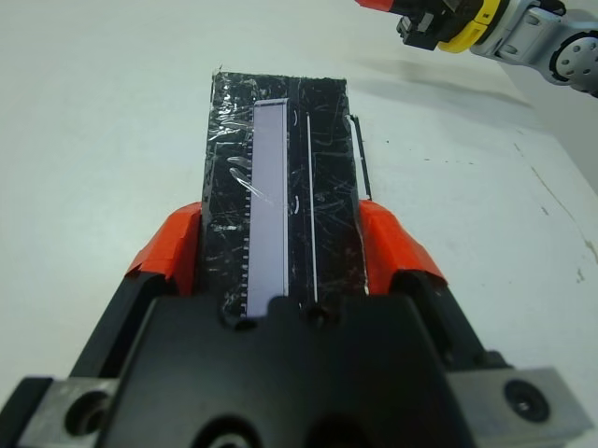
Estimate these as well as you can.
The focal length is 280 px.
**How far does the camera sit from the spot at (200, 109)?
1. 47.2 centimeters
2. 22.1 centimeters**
2

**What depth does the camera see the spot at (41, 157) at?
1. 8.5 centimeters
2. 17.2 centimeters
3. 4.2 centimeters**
2

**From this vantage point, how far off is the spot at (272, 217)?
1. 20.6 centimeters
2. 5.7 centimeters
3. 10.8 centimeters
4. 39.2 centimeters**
3

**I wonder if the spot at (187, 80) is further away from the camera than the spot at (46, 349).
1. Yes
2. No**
1

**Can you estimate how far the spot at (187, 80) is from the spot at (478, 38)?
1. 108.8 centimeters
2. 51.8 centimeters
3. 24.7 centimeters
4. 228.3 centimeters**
3

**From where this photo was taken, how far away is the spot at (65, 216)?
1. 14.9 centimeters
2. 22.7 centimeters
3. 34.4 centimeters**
1

